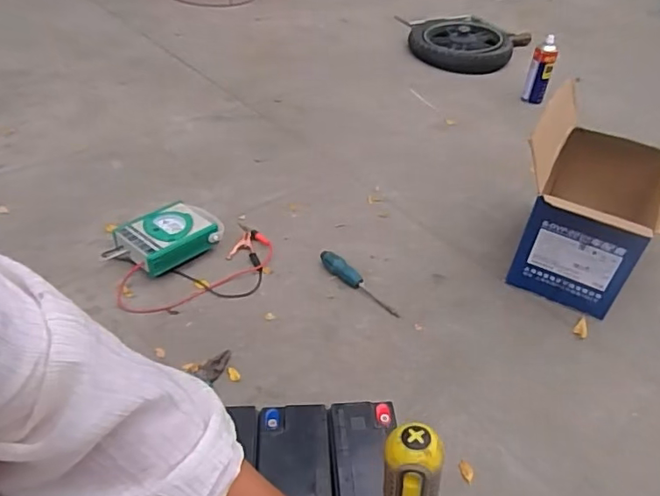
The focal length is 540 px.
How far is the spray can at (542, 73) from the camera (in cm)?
155.7
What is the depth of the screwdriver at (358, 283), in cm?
97.0
